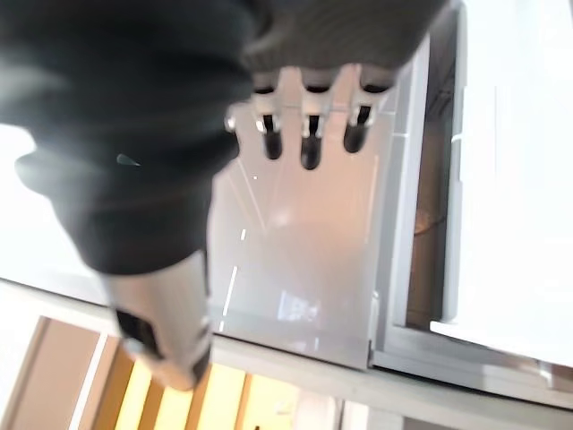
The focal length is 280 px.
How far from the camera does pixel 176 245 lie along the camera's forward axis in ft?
0.227

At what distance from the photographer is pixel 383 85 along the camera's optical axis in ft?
0.378

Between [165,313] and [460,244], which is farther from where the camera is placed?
[460,244]

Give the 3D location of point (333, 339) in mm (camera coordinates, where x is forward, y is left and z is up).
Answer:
(424, -91, -166)

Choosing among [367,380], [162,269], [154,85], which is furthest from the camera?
[367,380]

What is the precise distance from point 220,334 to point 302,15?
44.9 cm

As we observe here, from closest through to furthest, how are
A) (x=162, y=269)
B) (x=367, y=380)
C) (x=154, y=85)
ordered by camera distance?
(x=154, y=85) → (x=162, y=269) → (x=367, y=380)

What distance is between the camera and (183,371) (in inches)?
3.80

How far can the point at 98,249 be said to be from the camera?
6.5 cm

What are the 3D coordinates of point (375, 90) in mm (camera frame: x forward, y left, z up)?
(123, -45, 60)

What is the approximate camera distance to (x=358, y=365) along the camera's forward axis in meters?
0.404

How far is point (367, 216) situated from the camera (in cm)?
50.1

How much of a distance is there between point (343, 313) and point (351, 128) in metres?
0.343

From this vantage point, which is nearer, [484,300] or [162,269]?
[162,269]

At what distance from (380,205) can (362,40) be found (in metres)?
0.467

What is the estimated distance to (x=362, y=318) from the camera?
43.7 cm

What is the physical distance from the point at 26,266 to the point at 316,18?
0.678 metres

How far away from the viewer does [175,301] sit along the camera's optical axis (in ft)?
0.260

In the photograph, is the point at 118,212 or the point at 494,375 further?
the point at 494,375

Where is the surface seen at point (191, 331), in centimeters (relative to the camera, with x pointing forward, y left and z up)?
(8.9, 2.6, -3.3)

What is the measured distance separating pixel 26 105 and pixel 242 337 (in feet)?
1.436

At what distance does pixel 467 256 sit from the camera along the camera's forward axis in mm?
454

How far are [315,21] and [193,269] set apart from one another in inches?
2.73
